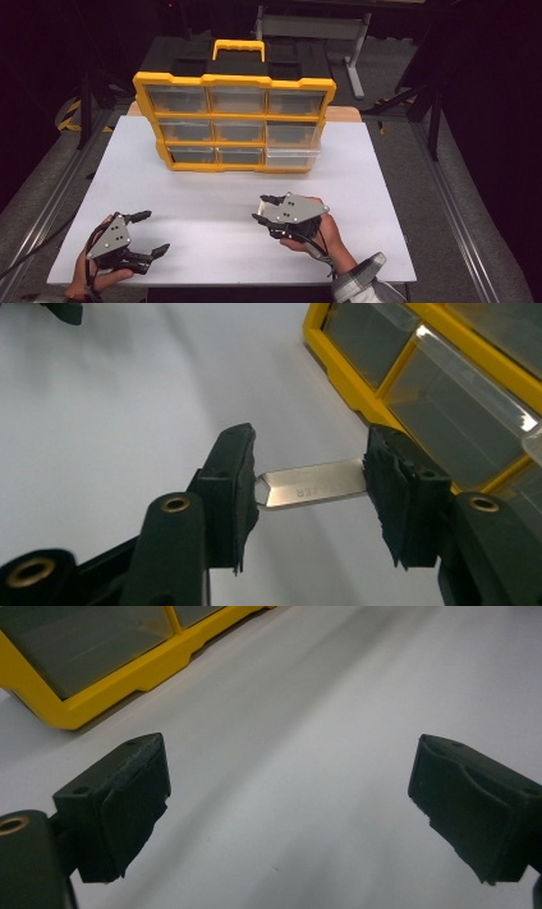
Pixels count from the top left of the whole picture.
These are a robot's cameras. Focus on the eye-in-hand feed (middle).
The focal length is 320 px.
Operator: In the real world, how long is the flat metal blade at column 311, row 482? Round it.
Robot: 3 centimetres.
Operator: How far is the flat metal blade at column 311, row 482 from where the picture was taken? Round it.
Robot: 9 centimetres.
